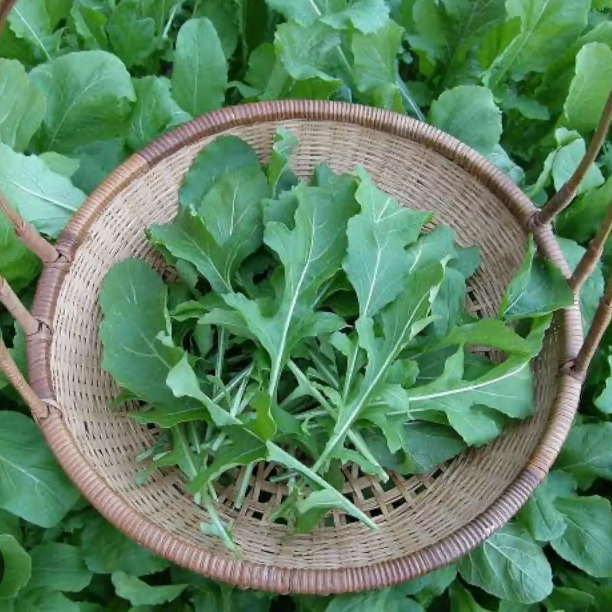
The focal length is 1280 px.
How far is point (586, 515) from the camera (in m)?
0.83
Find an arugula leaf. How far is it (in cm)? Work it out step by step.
Location: (301, 274)
Endpoints: (268, 391), (329, 189)
Span in pixels = √((329 - 268)² + (391 - 189)²) = 211 px
Real span ≈ 12.9 cm
Distance from the camera = focal length × real span / span in pixels = 1280 × 12.9 / 211 = 78.3 cm
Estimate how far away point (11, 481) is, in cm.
77.9
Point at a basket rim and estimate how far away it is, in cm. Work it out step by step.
Location: (271, 571)
Endpoints: (40, 293), (562, 439)
Span in pixels = √((562 - 40)² + (439 - 293)²) = 542 px
Real span ≈ 31.5 cm
Distance from the camera = focal length × real span / span in pixels = 1280 × 31.5 / 542 = 74.4 cm
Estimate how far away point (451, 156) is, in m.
0.84
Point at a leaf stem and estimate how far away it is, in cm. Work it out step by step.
Location: (333, 415)
Endpoints: (289, 359), (387, 479)
Span in pixels = √((387 - 289)² + (479 - 359)²) = 155 px
Real span ≈ 9.3 cm
Distance from the camera = focal length × real span / span in pixels = 1280 × 9.3 / 155 = 76.8 cm
